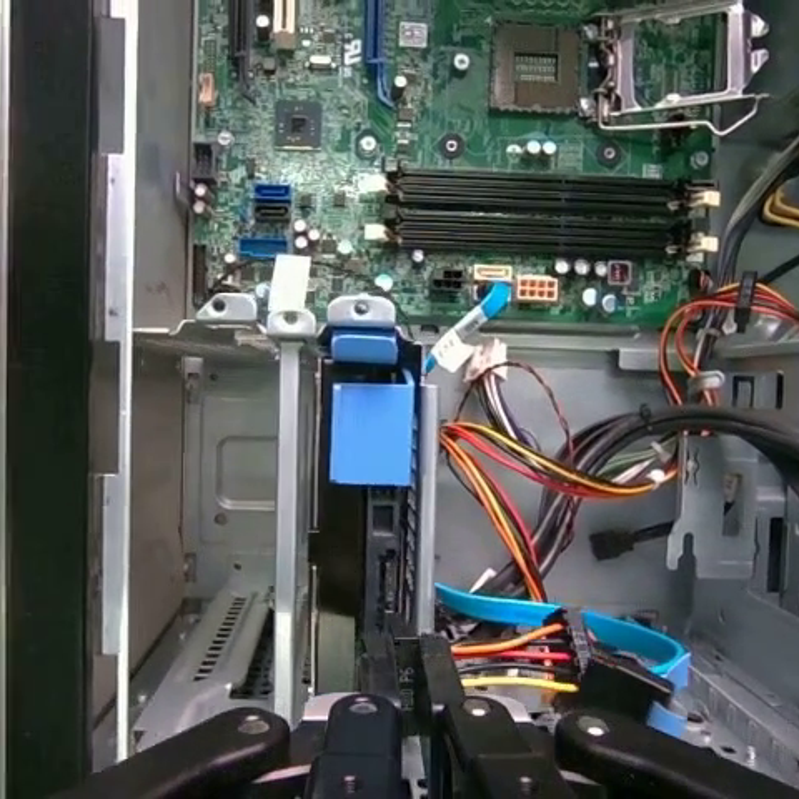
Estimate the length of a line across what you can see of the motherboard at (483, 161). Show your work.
Real span ≈ 24.2 cm
Edge pixels: (192, 159), (711, 163)
Span in the image = sqrt((711 - 192)^2 + (163 - 159)^2) = 519 px
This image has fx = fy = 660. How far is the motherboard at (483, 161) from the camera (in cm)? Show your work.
Depth = focal length * real span / span in the image = 660 * 24.2 / 519 = 30.8 cm
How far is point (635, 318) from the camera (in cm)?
31.3
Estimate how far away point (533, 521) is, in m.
0.321
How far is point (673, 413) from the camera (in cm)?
26.8
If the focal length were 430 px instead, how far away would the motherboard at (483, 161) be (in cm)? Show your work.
Depth = focal length * real span / span in the image = 430 * 24.2 / 519 = 20.1 cm
